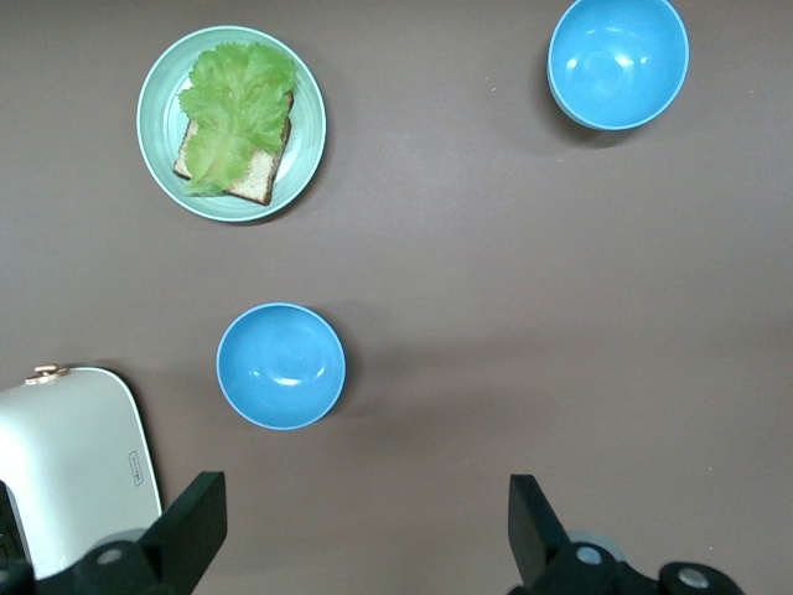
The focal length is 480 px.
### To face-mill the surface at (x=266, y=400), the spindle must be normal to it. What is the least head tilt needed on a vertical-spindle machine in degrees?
53 deg

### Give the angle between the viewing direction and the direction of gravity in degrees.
6 deg

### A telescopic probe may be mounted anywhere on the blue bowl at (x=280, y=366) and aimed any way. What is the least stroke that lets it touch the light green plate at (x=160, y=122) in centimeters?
9 centimeters

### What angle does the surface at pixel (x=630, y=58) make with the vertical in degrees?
75 deg

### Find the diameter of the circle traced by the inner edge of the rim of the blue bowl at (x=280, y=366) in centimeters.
12 centimeters

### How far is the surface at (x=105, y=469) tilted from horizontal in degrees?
90 deg

